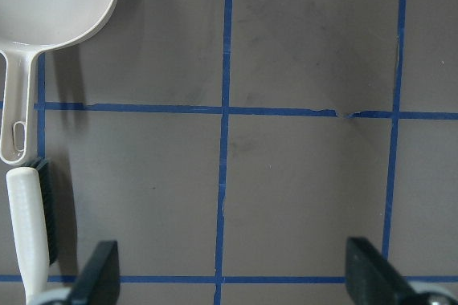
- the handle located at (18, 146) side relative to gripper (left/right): Left
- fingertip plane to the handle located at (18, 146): 29 centimeters
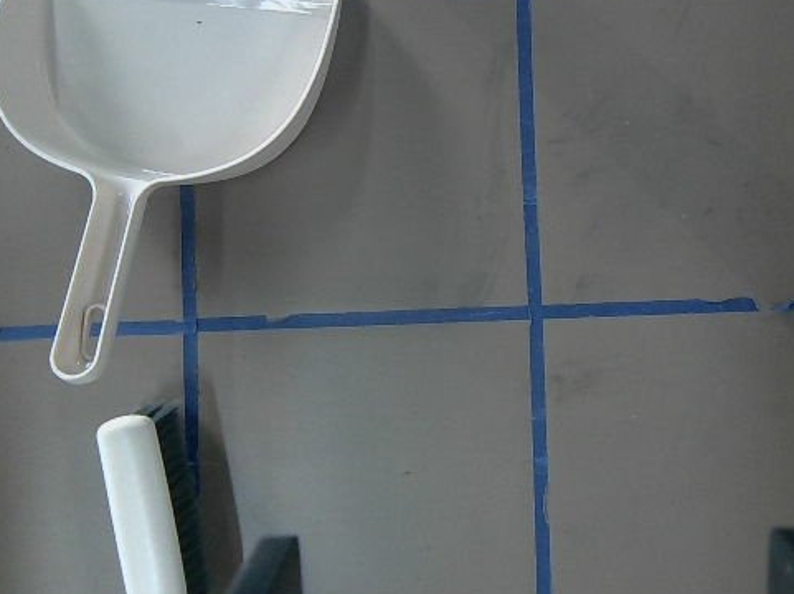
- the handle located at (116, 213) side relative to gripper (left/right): Left
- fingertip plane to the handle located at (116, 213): 35 centimeters
